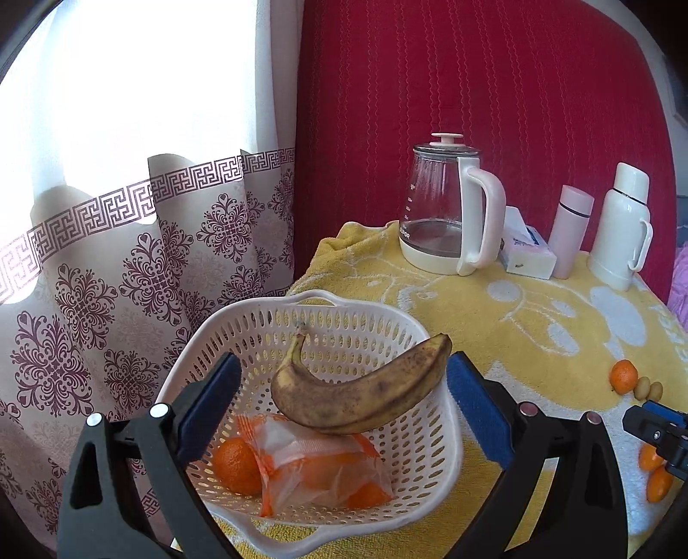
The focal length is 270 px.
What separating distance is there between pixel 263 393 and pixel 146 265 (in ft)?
0.825

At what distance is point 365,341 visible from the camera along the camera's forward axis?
21.0cm

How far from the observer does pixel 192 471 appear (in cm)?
10.4

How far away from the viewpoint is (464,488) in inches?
4.96

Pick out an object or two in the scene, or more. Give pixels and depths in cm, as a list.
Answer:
- white perforated basket [434, 456]: 11.6 cm
- loose orange [236, 464]: 11.7 cm
- spotted brown banana [357, 395]: 13.0 cm
- patterned curtain [129, 266]: 28.2 cm

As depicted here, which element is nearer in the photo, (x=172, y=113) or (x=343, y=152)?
(x=172, y=113)

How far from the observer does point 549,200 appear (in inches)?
24.85

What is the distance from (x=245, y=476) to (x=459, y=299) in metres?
0.300

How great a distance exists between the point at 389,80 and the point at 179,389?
0.928 m

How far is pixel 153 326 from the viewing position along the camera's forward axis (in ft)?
1.087

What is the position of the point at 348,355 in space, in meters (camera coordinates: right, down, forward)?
(0.006, 0.061, 0.214)

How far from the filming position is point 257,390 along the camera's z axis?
20.4cm

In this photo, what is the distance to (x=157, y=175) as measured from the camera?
36.3cm

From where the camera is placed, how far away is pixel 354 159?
78.4 cm

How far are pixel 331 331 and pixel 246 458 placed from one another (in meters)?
0.119

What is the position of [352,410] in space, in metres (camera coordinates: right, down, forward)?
(0.006, 0.067, 0.126)

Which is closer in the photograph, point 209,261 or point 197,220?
point 197,220

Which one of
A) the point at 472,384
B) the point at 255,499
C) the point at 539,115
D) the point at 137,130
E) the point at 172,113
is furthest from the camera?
the point at 539,115
